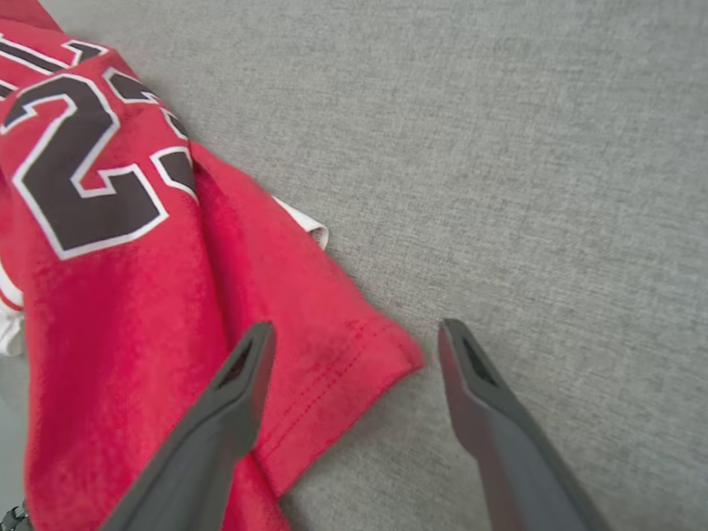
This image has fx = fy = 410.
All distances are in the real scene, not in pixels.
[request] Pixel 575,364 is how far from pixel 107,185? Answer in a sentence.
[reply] The vector from pixel 107,185 to pixel 575,364 has a length of 189 mm.
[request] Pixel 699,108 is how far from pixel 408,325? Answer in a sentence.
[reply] The vector from pixel 408,325 to pixel 699,108 has a length of 104 mm.
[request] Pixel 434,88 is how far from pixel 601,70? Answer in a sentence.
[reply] The vector from pixel 601,70 to pixel 434,88 has a length of 54 mm.
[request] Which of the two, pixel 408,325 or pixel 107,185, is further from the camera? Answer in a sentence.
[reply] In this photo, of pixel 408,325 and pixel 107,185, the more distant one is pixel 107,185.
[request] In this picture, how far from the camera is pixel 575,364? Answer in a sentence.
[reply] From where the picture was taken, pixel 575,364 is about 107 mm away.
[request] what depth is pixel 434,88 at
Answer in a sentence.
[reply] From where the picture was taken, pixel 434,88 is about 156 mm away.
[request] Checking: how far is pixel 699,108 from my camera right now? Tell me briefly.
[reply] Pixel 699,108 lies at roughly 115 mm from the camera.
